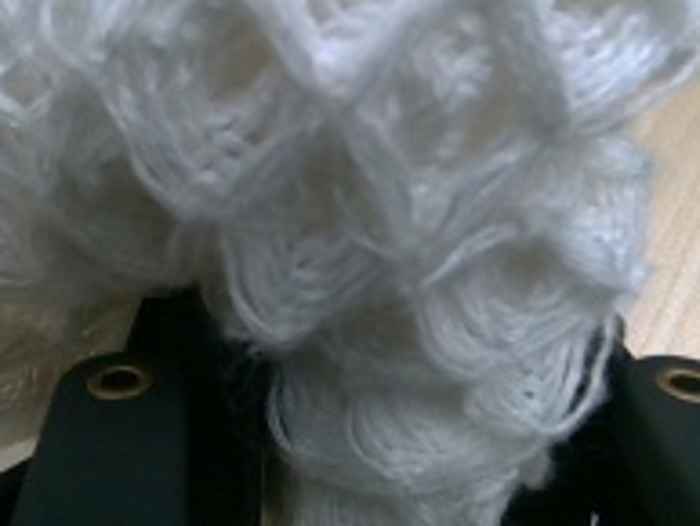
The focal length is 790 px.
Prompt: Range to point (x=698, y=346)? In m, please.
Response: ~0.17 metres

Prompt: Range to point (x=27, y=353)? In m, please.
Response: ~0.08 metres

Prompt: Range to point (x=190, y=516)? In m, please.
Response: ~0.06 metres

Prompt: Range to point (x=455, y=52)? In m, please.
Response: ~0.05 metres

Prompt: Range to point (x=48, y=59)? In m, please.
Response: ~0.06 metres

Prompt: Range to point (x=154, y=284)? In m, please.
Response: ~0.07 metres

